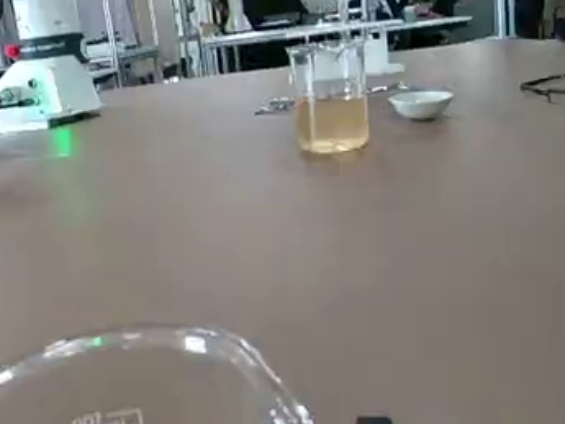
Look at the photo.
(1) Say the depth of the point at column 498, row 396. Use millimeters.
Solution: 221 millimeters
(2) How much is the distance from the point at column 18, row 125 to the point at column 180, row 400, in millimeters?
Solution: 1032 millimeters
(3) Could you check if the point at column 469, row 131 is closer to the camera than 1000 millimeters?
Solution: yes
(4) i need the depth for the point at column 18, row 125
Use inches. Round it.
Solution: 42 inches
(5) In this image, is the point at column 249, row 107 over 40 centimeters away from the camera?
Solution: yes
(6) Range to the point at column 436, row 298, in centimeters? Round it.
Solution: 30 centimeters
